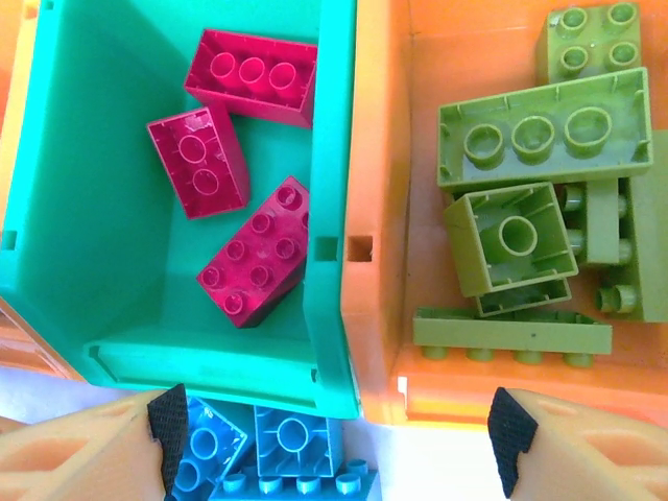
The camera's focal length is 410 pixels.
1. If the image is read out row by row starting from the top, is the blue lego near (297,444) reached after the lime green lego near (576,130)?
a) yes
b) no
a
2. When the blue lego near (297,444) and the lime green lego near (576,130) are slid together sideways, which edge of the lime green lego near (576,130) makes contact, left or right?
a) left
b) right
a
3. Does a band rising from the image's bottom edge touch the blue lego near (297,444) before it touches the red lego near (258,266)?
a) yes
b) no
a
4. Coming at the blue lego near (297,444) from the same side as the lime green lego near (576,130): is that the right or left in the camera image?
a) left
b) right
b
